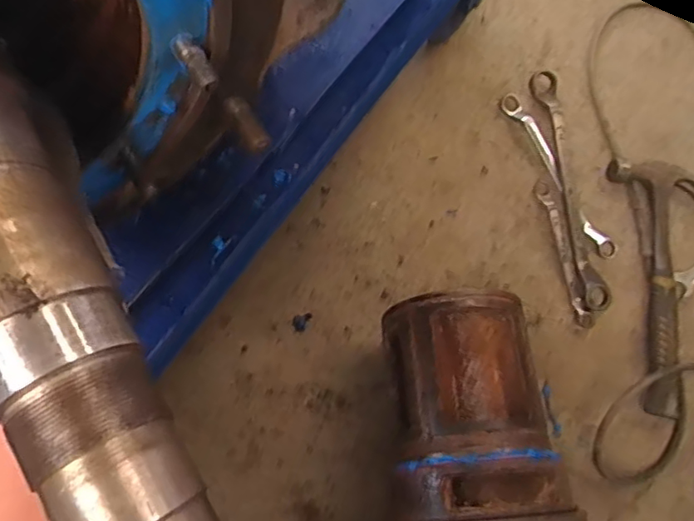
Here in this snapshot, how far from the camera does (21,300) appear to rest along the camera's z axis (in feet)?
0.600

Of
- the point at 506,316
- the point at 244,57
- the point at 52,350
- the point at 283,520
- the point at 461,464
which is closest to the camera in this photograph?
the point at 52,350

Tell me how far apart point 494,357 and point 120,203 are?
37.0 centimetres

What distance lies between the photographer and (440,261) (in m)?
0.696

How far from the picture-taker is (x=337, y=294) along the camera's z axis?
686 millimetres

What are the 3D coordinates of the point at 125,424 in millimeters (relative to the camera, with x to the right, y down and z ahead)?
(-74, 55, 184)

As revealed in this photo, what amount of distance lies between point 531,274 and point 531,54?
1.037ft

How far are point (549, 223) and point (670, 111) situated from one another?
24.7 centimetres

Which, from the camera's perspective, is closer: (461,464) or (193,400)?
(461,464)

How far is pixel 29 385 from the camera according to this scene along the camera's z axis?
178mm

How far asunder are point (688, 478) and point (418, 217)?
17.89 inches

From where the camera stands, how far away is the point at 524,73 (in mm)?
760

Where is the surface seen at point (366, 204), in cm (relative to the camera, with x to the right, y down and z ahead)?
(2.5, -7.3, 71.0)

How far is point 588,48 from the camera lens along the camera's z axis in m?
0.773

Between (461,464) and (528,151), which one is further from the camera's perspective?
(528,151)

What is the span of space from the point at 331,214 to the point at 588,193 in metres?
0.341

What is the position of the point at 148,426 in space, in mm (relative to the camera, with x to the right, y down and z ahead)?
(-68, 57, 189)

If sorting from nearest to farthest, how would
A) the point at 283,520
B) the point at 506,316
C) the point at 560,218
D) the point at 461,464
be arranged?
the point at 461,464 < the point at 506,316 < the point at 283,520 < the point at 560,218

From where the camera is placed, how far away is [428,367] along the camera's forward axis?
52.5 centimetres

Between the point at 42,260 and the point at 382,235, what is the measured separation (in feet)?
1.754

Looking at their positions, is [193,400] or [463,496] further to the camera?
[193,400]

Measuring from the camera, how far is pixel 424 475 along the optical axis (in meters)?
0.486

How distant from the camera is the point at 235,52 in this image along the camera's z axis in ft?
1.022
